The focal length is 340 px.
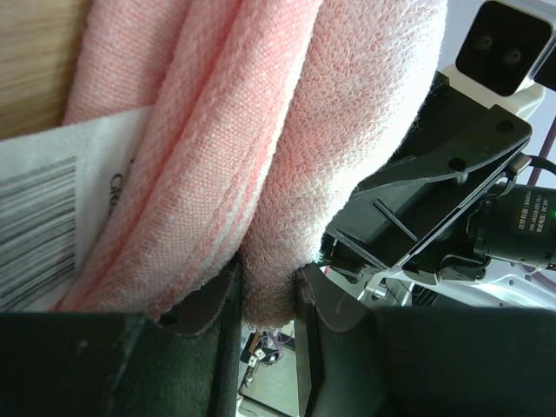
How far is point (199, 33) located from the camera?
0.080 m

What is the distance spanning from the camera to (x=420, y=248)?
18.0 centimetres

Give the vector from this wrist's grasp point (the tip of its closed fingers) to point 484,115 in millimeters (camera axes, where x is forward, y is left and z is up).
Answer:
(21, -107, 66)

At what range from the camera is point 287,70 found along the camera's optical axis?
91mm

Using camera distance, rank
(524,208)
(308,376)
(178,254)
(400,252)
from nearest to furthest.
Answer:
(308,376) → (178,254) → (400,252) → (524,208)

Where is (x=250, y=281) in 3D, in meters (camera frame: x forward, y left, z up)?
(0.126, 0.010, -0.026)

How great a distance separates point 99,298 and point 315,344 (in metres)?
0.059

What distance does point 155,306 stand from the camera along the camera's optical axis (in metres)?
0.101

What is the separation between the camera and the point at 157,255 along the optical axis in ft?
0.300

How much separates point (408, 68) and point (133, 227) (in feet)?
0.305

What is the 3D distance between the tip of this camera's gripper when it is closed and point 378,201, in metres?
0.055

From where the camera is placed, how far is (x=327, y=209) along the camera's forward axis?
4.69 inches

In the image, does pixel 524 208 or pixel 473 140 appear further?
pixel 524 208

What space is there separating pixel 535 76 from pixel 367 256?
0.453 ft

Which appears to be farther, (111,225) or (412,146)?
(412,146)

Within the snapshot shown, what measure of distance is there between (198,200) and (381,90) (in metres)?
0.065

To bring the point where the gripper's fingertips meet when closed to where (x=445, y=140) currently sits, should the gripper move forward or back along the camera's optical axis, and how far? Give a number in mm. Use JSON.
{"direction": "forward", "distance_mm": 35}

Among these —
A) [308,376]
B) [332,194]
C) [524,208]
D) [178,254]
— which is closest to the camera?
[308,376]

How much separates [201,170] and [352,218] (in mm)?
87

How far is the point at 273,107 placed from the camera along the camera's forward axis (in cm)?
9.5

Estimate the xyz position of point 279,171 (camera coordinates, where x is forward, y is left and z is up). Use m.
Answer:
(0.112, 0.000, 0.013)

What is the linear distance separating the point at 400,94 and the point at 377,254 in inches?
3.71

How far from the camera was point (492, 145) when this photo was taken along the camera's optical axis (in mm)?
162

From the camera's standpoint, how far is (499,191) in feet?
0.742

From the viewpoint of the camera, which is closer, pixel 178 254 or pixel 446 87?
pixel 178 254

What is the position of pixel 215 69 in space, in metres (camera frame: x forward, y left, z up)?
(0.084, 0.016, 0.035)

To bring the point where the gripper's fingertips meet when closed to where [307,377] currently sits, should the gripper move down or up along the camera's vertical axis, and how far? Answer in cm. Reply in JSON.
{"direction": "down", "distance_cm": 2.1}
